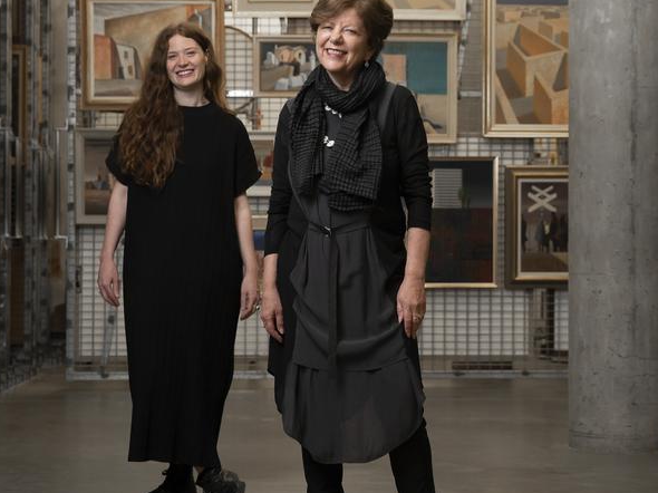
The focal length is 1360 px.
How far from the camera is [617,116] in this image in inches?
247

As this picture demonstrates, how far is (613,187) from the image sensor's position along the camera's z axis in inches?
247

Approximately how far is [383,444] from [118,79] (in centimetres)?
654

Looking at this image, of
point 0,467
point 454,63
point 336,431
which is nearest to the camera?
point 336,431

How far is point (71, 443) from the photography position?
6.54 m

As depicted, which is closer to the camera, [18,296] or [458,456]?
[458,456]

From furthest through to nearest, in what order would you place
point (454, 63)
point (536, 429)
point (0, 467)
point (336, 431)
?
point (454, 63)
point (536, 429)
point (0, 467)
point (336, 431)

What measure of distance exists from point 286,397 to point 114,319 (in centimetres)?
633

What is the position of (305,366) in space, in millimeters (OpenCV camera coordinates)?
(-63, 313, 3545)

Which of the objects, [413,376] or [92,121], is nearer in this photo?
[413,376]

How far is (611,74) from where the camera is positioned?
20.7 feet

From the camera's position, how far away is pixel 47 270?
455 inches

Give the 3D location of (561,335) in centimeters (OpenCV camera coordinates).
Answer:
(169, 65, 992)

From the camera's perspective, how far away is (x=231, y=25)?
981 cm

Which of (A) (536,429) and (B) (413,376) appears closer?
(B) (413,376)

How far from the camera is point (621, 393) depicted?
6.28 meters

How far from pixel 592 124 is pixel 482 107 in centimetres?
360

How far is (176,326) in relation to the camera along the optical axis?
4.87 meters

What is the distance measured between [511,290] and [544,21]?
1962 mm

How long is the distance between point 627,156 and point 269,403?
297 cm

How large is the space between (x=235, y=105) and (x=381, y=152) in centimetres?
645

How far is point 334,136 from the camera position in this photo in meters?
3.59

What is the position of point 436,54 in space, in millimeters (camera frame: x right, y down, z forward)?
(777, -1390, 9827)
